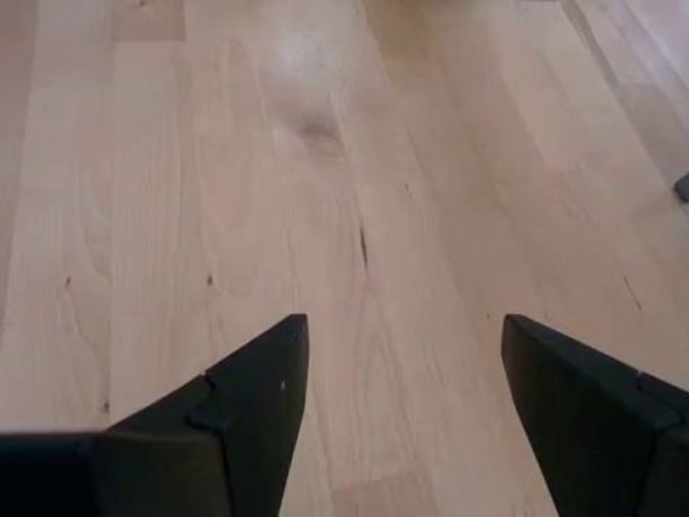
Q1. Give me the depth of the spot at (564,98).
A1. ~35.8 centimetres

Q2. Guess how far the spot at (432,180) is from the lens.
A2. ~30.3 centimetres

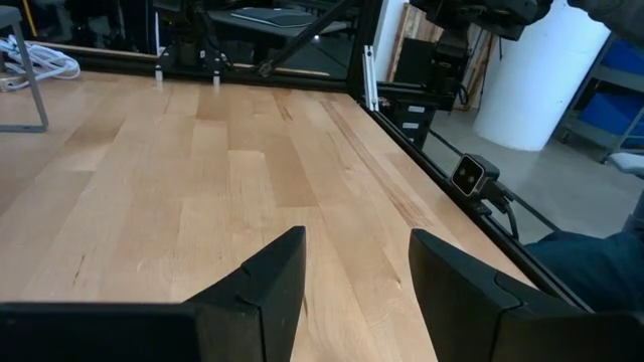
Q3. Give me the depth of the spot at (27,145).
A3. ~36.5 centimetres

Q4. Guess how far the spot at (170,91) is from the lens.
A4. ~58.6 centimetres

